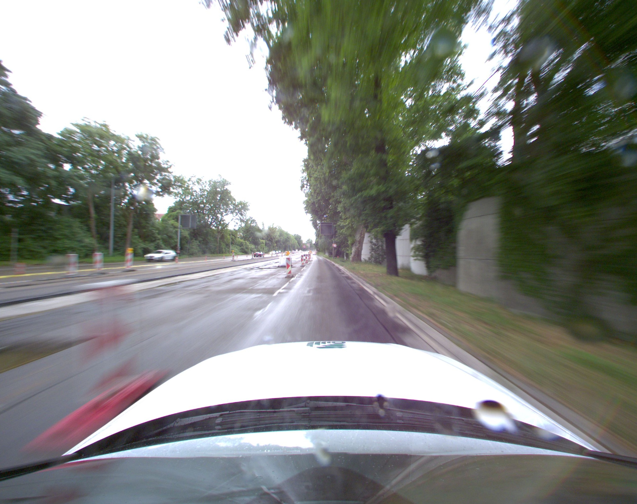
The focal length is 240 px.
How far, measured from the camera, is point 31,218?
23.3 meters

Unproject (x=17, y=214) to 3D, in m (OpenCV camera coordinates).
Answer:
(-29.76, -3.45, 23.24)

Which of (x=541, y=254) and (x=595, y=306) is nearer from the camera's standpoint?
(x=595, y=306)

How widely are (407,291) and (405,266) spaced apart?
38.1 ft

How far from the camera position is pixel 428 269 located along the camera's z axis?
14314 mm

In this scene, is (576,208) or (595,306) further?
(595,306)

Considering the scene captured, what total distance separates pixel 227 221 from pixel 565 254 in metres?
69.2

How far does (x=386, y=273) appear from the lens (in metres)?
13.8

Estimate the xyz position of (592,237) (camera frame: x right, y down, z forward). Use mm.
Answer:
(6594, -324, 5824)

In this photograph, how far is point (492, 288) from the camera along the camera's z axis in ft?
26.1

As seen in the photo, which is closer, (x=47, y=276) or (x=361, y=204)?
(x=361, y=204)

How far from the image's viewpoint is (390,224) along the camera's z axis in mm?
13692

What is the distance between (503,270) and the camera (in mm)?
6940

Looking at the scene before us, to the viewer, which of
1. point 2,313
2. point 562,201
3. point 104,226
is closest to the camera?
point 562,201

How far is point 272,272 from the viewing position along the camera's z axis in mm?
17881

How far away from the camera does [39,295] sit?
789 centimetres

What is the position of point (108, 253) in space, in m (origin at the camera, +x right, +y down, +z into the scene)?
(-25.48, 0.32, 28.34)

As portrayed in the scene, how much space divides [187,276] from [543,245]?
17096mm

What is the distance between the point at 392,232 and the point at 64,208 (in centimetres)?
4322

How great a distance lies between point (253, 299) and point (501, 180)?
838cm

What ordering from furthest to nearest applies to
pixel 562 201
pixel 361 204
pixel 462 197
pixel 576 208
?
pixel 361 204 → pixel 462 197 → pixel 562 201 → pixel 576 208

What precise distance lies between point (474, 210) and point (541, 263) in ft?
9.40

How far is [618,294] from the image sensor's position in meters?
5.40
